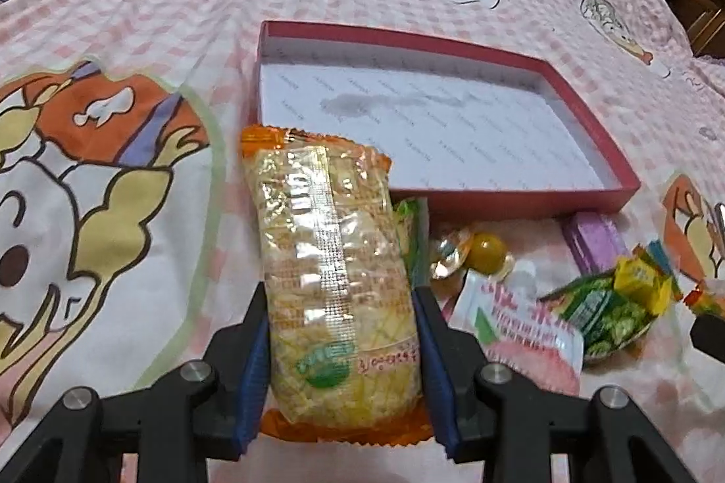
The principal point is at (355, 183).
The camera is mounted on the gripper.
**Question:** Where would the pink pouch be in the camera's coordinate system (x right, y down, z forward)? Give x, y, z in millimetres.
**Answer:** (87, 62, 164)

**Question:** Camera-frame coordinates of the yellow jelly cup (x right, y down, z forward), in millimetres?
**Answer:** (81, 34, 210)

